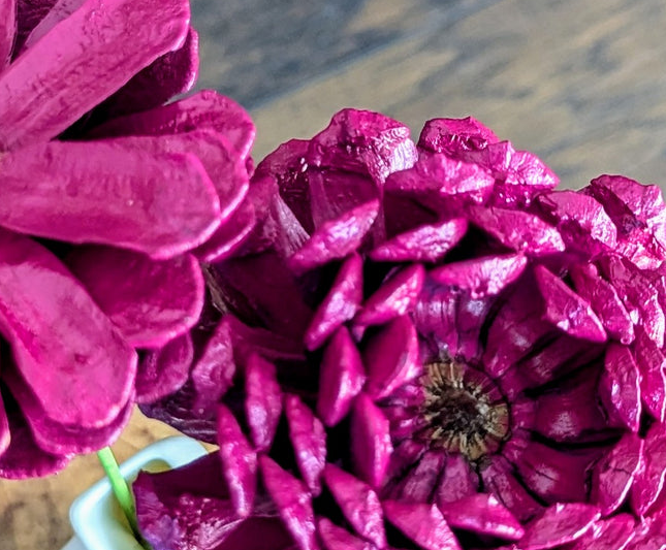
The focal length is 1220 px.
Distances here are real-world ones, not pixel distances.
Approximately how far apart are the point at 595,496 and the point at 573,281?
46 millimetres

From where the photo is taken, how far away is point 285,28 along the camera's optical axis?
903 millimetres

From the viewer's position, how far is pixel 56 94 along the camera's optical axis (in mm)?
242

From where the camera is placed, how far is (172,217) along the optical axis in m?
0.22

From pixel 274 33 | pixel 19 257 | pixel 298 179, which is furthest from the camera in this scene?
pixel 274 33

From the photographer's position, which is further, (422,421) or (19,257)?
(422,421)

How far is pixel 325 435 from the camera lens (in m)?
0.25

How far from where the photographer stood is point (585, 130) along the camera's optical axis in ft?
3.02

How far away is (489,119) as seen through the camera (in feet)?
3.01

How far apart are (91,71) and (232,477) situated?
9cm

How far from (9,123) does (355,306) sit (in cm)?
8

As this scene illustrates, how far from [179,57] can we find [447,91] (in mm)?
672

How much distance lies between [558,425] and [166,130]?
11cm

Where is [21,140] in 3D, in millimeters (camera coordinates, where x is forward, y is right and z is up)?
(242, -63, 27)

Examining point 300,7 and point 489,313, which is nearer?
point 489,313

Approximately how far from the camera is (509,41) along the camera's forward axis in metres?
0.93

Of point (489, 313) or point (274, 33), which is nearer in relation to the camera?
point (489, 313)

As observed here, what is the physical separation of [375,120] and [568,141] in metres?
0.66

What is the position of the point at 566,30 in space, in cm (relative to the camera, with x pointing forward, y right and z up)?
(94, 17, 18)

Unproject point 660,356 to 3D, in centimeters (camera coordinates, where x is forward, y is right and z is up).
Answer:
(27, 7, -2)

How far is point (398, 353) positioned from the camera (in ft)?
0.80

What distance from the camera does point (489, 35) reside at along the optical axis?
93 cm

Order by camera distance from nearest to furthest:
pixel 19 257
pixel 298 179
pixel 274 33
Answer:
1. pixel 19 257
2. pixel 298 179
3. pixel 274 33
